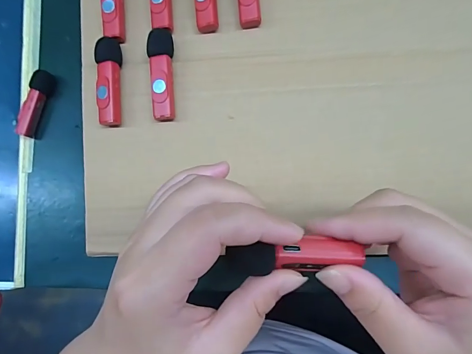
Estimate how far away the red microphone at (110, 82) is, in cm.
26.3
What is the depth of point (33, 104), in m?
0.329
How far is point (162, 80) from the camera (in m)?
0.254
